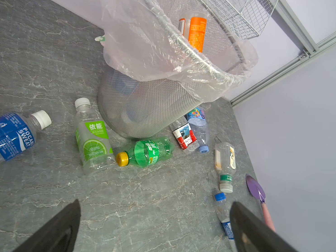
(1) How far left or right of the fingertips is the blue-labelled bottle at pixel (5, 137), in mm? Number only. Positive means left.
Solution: +218
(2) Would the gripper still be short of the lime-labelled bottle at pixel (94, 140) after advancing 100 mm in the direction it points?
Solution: yep
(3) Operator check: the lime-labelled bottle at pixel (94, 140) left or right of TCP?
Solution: left
